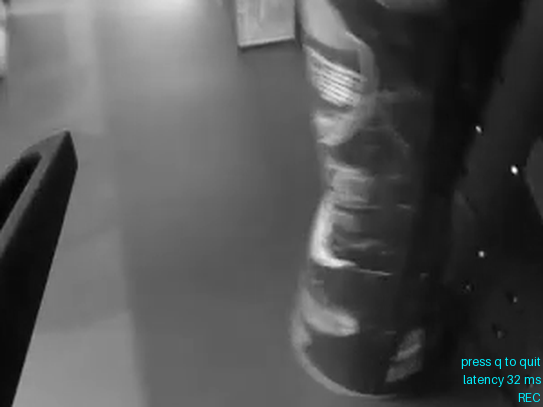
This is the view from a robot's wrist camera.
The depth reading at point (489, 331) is 269 millimeters.
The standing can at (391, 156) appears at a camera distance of 151 millimeters.
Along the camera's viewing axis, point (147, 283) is 307 millimeters out.
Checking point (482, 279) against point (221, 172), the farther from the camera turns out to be point (221, 172).
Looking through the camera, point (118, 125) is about 390 millimeters away.
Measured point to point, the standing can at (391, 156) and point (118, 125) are 277 millimeters apart.
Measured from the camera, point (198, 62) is 446 millimeters away.
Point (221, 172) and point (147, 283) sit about 89 millimeters from each other.
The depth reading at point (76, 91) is 416 millimeters.
